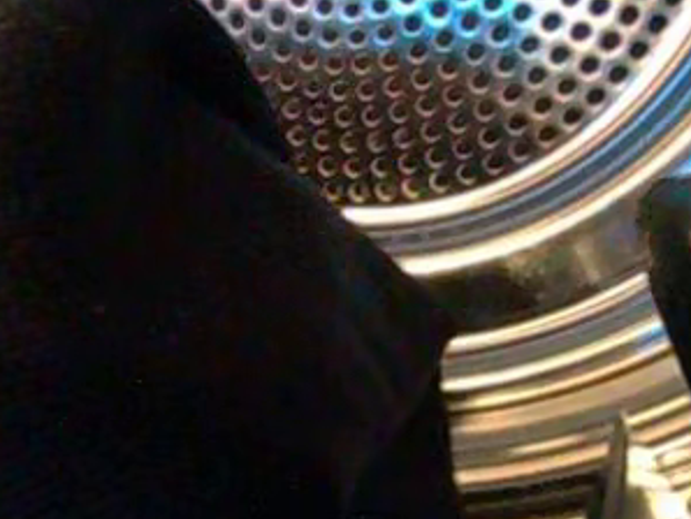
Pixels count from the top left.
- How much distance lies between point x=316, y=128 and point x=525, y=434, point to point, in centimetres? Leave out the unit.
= 17.4
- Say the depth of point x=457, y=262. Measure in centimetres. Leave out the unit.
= 46.3
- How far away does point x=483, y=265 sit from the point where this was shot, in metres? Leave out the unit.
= 0.460
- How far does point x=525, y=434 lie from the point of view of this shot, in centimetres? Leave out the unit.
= 42.5
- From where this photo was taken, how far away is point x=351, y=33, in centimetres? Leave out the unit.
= 46.0
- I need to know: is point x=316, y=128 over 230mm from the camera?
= Yes
